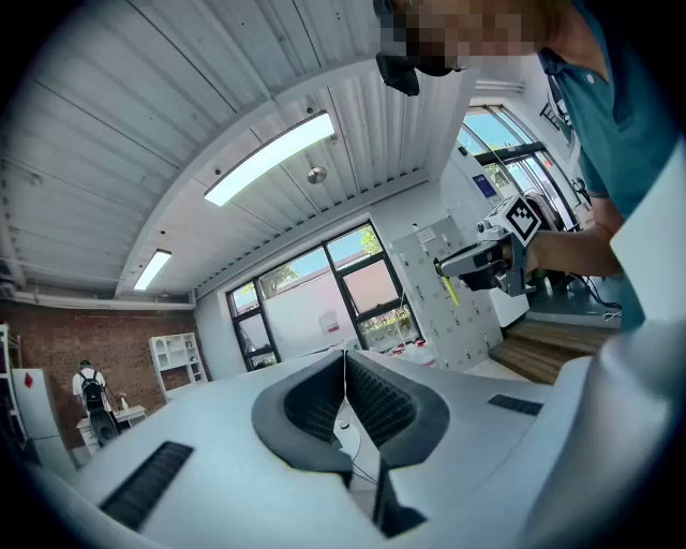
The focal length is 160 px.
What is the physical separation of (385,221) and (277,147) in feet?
8.083

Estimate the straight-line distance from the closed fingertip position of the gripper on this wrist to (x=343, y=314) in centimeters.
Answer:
346.3

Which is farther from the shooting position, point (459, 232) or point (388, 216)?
point (388, 216)

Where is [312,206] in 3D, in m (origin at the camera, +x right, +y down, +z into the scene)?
(-0.633, -1.271, 2.950)

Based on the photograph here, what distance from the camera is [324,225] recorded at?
3.304 m

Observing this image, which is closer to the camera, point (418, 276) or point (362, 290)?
point (418, 276)

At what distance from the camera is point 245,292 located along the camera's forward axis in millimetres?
4054

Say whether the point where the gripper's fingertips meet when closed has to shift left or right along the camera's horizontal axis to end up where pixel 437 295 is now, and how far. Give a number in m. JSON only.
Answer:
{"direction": "right", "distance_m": 1.385}

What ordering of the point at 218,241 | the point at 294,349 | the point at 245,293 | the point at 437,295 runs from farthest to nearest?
the point at 245,293 → the point at 294,349 → the point at 218,241 → the point at 437,295

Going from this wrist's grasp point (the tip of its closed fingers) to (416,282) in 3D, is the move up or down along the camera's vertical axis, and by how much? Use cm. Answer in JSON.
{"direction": "down", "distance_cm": 10.1}

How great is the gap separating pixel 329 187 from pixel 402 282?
2.239 meters

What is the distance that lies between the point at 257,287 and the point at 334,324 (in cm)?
240.7

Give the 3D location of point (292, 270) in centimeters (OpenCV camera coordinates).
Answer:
(-129.4, -4.0, 381.6)

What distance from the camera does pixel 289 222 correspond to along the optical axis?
123.62 inches

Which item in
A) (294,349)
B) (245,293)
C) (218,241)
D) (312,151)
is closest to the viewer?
(312,151)

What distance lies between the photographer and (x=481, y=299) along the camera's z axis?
2.071m

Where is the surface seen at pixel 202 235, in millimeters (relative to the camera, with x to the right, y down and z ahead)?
(-2499, -647, 2245)

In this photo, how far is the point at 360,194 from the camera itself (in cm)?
317.0

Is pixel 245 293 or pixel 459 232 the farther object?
pixel 245 293

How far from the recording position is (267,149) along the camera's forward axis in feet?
3.840

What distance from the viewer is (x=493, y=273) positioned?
267 millimetres

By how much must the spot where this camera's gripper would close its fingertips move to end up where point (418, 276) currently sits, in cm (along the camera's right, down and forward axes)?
(110.4, 0.3, 222.8)

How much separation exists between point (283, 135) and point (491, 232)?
5.355ft

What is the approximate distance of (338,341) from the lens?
2.715 meters

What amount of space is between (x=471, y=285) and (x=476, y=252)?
9.5cm

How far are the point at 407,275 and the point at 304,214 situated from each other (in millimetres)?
2264

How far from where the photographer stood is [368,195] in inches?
123.64
